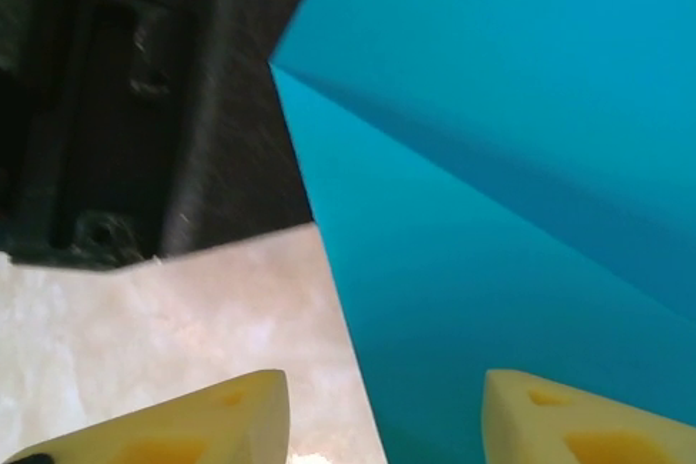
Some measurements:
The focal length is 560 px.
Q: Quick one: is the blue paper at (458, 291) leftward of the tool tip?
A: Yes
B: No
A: B
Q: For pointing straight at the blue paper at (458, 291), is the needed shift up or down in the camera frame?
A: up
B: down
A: A
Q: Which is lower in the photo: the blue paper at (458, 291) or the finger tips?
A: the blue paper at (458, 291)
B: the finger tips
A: B
